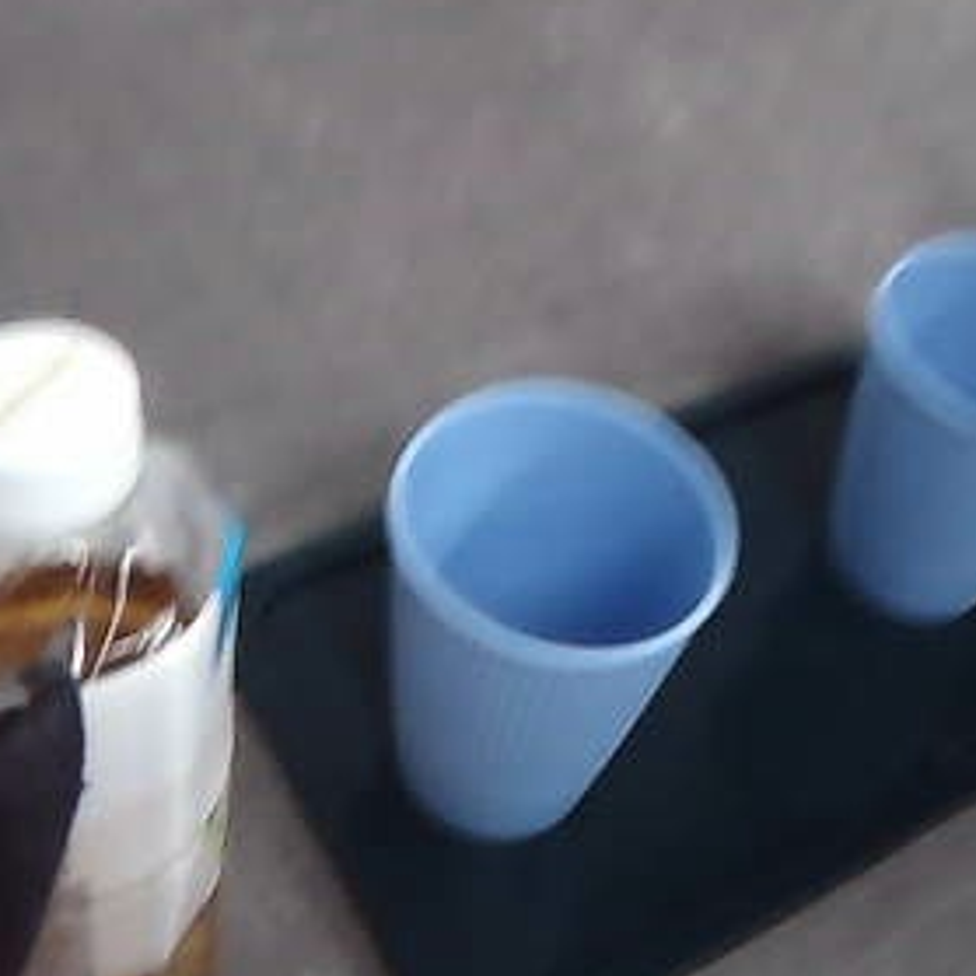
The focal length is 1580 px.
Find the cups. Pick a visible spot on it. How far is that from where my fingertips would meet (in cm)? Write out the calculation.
Where the fingertips would meet: at (679, 698), depth ≈ 12.3 cm
Cups: at (550, 596), depth ≈ 44.5 cm
Forward = object depth - fingertip depth = 44.5 - 12.3 = 32.2 cm
Right of the fingertips ≈ -3.3 cm
Down from the fingertips ≈ 4.9 cm
Distance = √(forward² + right² + down²) = √(32.2² + (-3.3)² + 4.9²) = 32.7 cm
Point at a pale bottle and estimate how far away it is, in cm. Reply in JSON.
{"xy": [152, 781], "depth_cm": 27.9}
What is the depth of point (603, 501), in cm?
42.7
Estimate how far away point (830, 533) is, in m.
0.539
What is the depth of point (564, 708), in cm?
38.0
